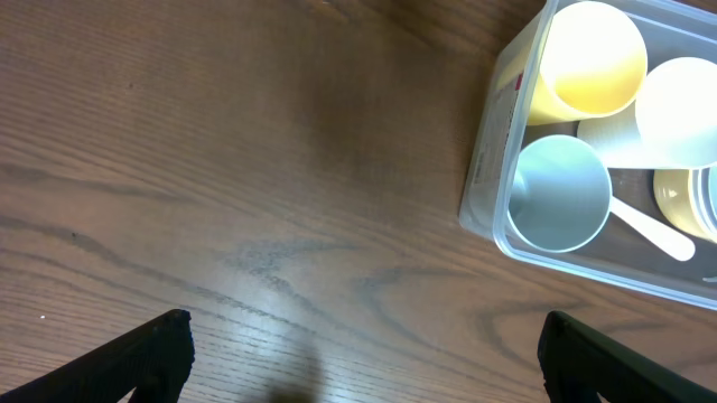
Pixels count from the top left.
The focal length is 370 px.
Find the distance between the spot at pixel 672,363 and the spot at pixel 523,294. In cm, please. I get 16.7 cm.
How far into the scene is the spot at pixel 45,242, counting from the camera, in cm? Its depth is about 28.5 cm.
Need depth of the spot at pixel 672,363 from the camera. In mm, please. It's roughly 344 mm from the lens.
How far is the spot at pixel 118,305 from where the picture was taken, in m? Depth: 0.291 m.
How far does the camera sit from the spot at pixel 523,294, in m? About 0.327 m.
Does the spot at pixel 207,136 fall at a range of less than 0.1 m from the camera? no
